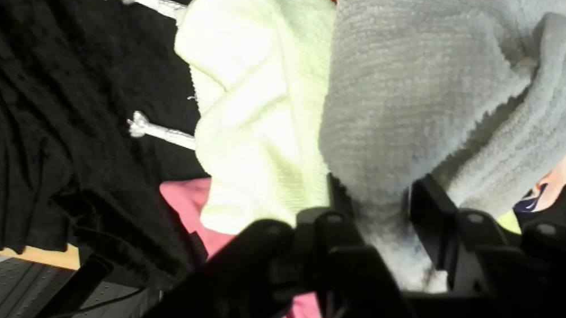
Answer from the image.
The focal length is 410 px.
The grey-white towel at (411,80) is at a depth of 0.150 metres.
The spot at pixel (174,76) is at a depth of 0.392 metres.
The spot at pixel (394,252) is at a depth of 0.155 metres.
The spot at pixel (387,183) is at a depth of 0.147 metres.
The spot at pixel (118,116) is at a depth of 0.418 metres.
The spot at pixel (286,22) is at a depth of 0.243 metres.
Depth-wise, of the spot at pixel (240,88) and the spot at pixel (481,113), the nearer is the spot at pixel (481,113).
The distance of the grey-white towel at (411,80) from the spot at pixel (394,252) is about 0.065 metres.
